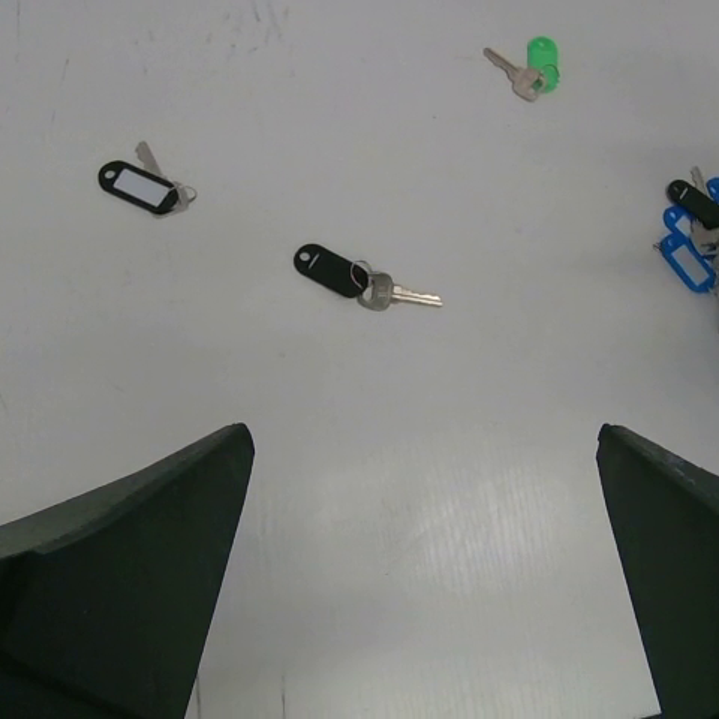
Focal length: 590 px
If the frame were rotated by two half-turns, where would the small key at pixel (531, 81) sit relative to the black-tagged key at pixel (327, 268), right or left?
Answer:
right
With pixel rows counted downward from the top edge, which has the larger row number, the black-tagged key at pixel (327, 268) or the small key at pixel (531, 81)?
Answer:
the black-tagged key
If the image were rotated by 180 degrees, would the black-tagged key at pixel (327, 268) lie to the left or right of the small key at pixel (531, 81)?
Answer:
right
